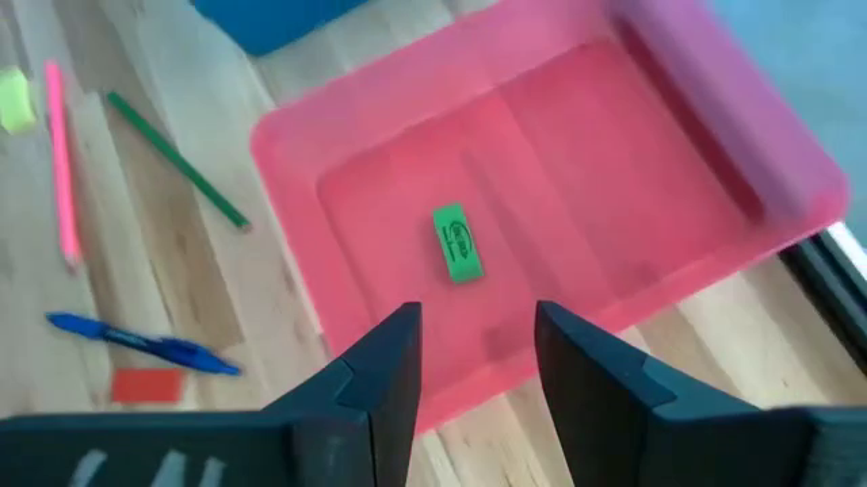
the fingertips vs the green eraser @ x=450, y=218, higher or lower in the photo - lower
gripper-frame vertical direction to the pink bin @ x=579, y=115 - up
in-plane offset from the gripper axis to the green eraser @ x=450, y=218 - 0.6cm left, then 2.6cm down
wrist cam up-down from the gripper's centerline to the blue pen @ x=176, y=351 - 10.6cm down
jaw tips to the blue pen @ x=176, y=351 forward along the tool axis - 14.2cm
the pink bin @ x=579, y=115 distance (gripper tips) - 23.0cm
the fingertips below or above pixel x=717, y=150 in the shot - below
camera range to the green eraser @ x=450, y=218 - 27.8cm
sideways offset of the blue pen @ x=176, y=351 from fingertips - 18.1cm left
